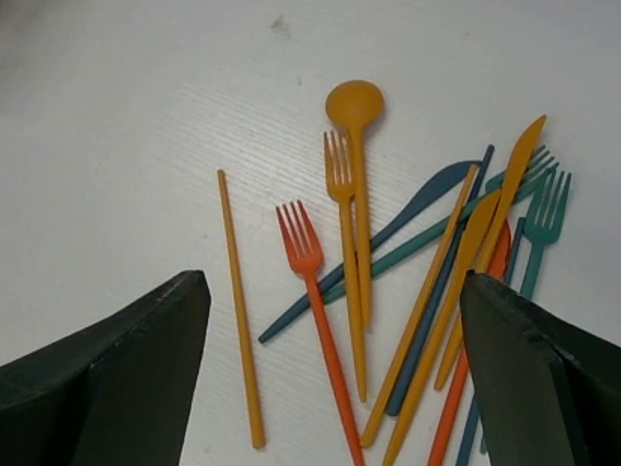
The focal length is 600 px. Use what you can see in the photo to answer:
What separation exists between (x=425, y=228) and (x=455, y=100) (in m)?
0.10

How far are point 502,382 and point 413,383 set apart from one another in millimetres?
256

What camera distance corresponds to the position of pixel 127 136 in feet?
1.47

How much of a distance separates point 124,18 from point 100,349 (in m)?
0.44

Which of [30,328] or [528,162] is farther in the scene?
[30,328]

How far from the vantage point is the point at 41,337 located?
0.42 m

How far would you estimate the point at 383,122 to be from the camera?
0.41m

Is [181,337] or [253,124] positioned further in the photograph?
[253,124]

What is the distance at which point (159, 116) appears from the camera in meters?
0.45

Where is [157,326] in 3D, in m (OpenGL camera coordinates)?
(-0.028, -0.017, -0.112)

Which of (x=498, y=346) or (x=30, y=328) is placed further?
(x=30, y=328)

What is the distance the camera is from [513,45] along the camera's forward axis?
0.41 metres

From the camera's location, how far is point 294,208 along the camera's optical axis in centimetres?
40.2

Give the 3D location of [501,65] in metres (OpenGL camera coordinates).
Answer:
(0.134, 0.118, -0.407)

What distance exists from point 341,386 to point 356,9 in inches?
10.73

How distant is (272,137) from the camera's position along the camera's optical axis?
0.42 metres

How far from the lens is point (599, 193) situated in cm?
37.2
